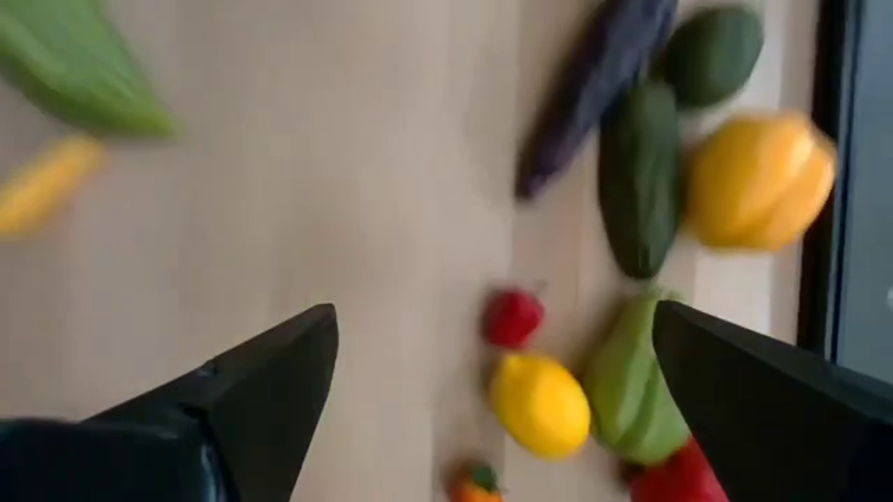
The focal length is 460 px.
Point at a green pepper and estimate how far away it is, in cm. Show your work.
Position in the image: (639, 427)
Edge pixels: (628, 302), (641, 463)
Span in pixels = sqrt((641 - 628)^2 + (463 - 302)^2) = 162 px
True span ≈ 9.6 cm
Depth = focal length * true span / span in pixels = 460 * 9.6 / 162 = 27.3 cm
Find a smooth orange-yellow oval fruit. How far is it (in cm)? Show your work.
Position in the image: (761, 176)
Edge pixels: (761, 116), (761, 248)
Span in pixels = 248 - 116 = 132 px
True span ≈ 7.7 cm
Depth = focal length * true span / span in pixels = 460 * 7.7 / 132 = 26.8 cm
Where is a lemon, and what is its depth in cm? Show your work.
Position in the image: (537, 396)
Edge pixels: (499, 364), (581, 446)
Span in pixels = sqrt((581 - 499)^2 + (446 - 364)^2) = 116 px
True span ≈ 6.5 cm
Depth = focal length * true span / span in pixels = 460 * 6.5 / 116 = 25.8 cm
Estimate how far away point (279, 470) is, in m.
0.084
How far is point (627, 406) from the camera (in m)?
0.260
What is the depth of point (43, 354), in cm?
22.5
